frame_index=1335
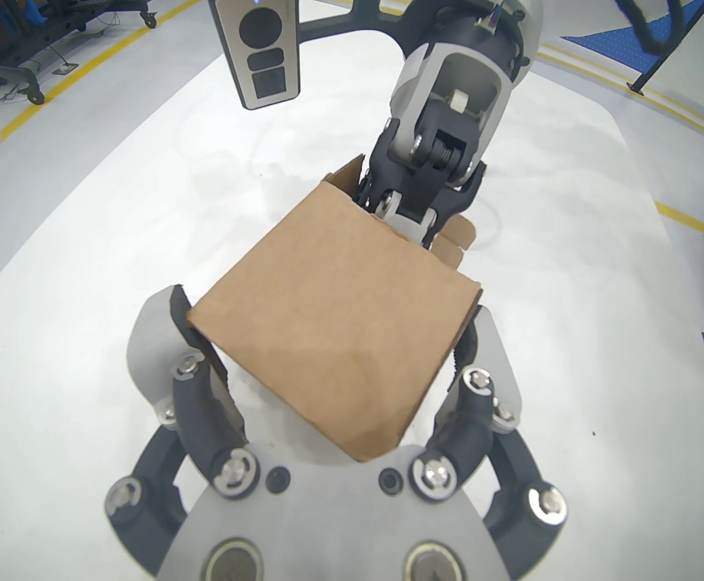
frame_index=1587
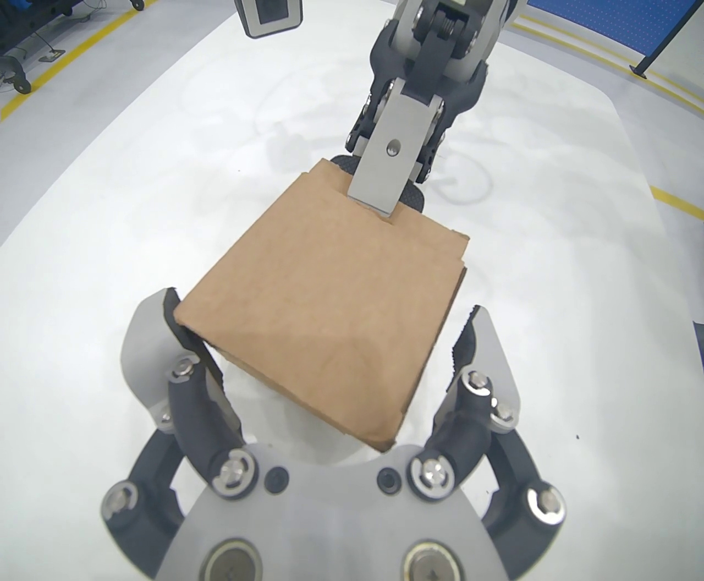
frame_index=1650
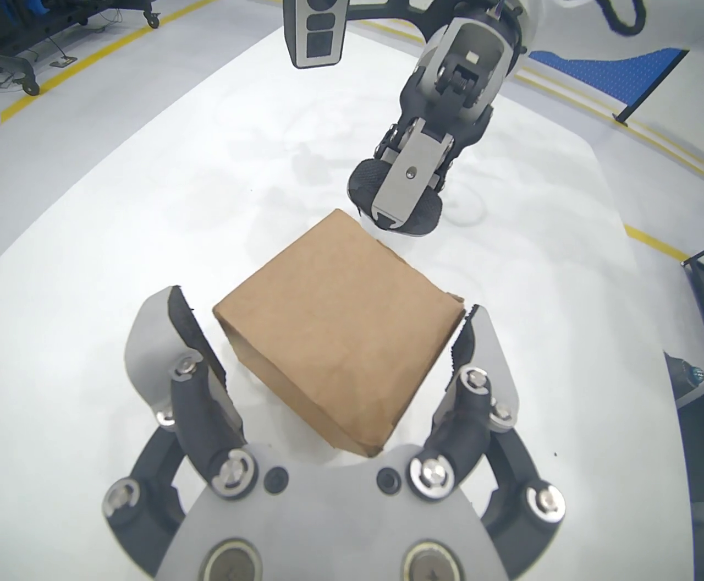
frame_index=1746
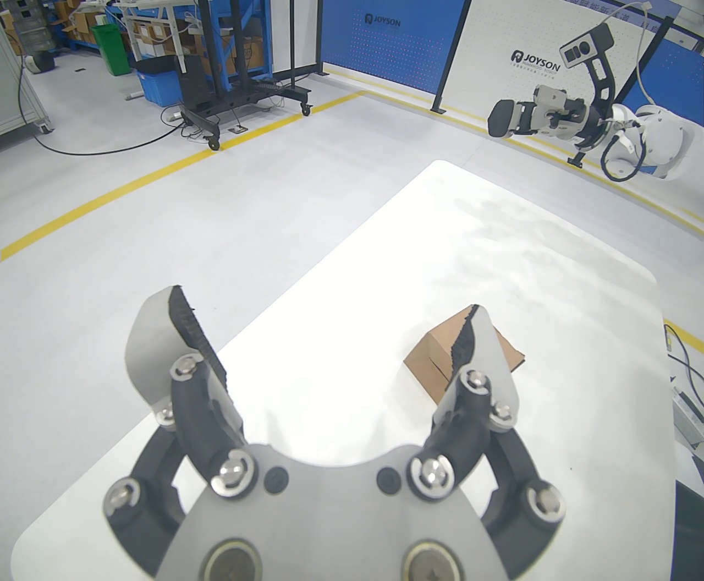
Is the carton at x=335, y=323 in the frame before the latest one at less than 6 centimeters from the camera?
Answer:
no
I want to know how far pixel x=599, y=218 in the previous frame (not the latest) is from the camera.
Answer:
33.8 centimeters
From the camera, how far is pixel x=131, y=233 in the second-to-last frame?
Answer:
19.5 centimeters
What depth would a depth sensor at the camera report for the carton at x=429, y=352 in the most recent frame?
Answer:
30.1 centimeters
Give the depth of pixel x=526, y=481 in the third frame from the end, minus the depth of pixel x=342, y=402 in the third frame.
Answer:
-2.5 centimeters
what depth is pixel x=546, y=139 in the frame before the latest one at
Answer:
41.7 centimeters
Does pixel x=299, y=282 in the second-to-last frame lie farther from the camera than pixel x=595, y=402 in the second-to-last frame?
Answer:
no
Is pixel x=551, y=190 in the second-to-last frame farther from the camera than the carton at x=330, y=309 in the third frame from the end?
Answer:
yes
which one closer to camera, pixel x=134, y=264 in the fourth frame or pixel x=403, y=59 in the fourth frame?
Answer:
pixel x=134, y=264 in the fourth frame
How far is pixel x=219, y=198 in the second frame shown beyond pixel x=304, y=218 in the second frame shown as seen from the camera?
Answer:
9.2 centimeters
